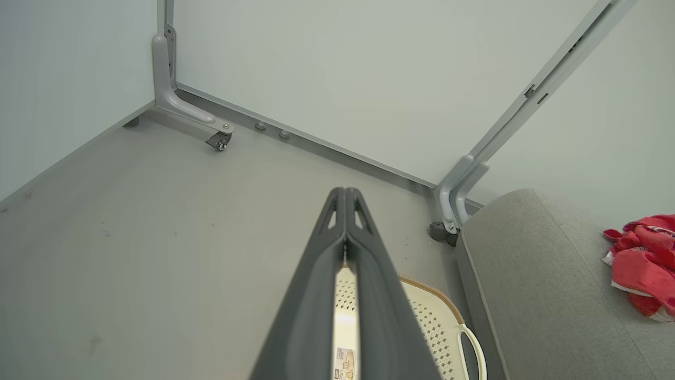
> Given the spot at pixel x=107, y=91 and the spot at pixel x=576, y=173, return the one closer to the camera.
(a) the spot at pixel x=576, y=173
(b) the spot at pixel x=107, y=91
b
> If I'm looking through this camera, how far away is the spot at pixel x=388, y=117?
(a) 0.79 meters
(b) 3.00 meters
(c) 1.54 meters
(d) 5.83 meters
a
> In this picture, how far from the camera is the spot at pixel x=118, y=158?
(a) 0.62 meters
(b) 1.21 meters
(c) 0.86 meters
a
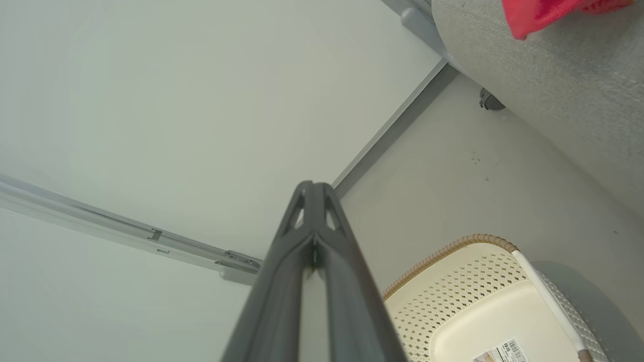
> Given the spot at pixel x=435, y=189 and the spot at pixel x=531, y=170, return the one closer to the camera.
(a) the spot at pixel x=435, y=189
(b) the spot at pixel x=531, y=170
b
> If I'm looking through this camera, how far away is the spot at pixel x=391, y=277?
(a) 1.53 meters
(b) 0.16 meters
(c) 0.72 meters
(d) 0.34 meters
c
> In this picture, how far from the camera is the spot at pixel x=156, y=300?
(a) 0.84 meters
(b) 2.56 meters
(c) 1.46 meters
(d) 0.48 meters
a
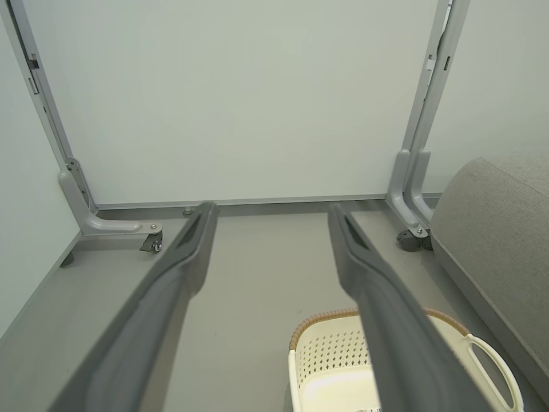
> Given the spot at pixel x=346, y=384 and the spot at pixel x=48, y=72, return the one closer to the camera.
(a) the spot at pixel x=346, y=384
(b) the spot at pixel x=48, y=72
a
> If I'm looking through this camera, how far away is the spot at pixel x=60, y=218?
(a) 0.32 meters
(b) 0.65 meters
b
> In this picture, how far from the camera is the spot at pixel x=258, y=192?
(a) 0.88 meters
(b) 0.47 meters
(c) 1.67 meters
a
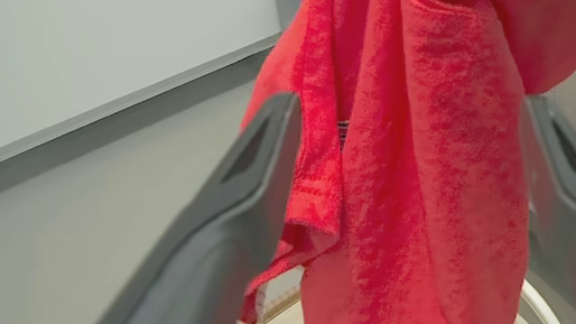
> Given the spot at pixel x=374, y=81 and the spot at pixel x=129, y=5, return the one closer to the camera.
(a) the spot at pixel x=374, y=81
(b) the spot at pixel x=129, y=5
a
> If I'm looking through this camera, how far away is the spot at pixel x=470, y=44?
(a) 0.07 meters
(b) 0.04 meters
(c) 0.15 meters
c
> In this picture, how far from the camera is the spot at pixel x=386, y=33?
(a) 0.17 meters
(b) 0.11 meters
a
